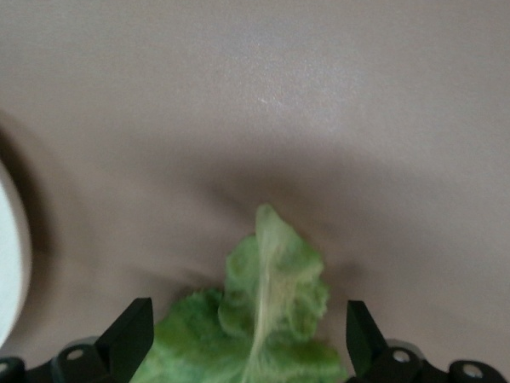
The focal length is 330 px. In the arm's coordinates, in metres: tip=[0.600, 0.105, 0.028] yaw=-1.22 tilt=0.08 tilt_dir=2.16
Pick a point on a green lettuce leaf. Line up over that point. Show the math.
Green lettuce leaf: pixel (243, 338)
Where the gripper would land: (255, 297)
Offset right in the picture ≈ -0.008 m
Offset up in the picture ≈ -0.028 m
Picture right, in the arm's axes = (cos(yaw), sin(yaw)) = (cos(-1.22), sin(-1.22)) = (0.344, -0.939)
Picture up, in the arm's axes = (-sin(yaw), cos(yaw)) = (0.939, 0.344)
Move = offset right × picture right + offset up × picture up = -0.008 × (0.344, -0.939) + (-0.028) × (0.939, 0.344) = (-0.029, -0.002) m
New position = tip + move = (0.600, 0.105) + (-0.029, -0.002) = (0.571, 0.103) m
Distance to move = √((-0.029)² + (-0.002)²) = 0.029 m
Lined up already (within 0.02 m)? 0.029 ≥ 0.02, so no
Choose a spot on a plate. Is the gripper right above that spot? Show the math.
Plate: pixel (15, 259)
Where the gripper would land: (255, 297)
Offset right in the picture ≈ -0.131 m
Offset up in the picture ≈ 0.020 m
Picture right, in the arm's axes = (cos(yaw), sin(yaw)) = (cos(-1.22), sin(-1.22)) = (0.344, -0.939)
Picture up, in the arm's axes = (-sin(yaw), cos(yaw)) = (0.939, 0.344)
Move = offset right × picture right + offset up × picture up = -0.131 × (0.344, -0.939) + 0.020 × (0.939, 0.344) = (-0.026, 0.130) m
New position = tip + move = (0.600, 0.105) + (-0.026, 0.130) = (0.574, 0.235) m
Distance to move = √((-0.026)² + 0.130²) = 0.133 m
Lined up (within 0.02 m)? 0.133 ≥ 0.02, so no
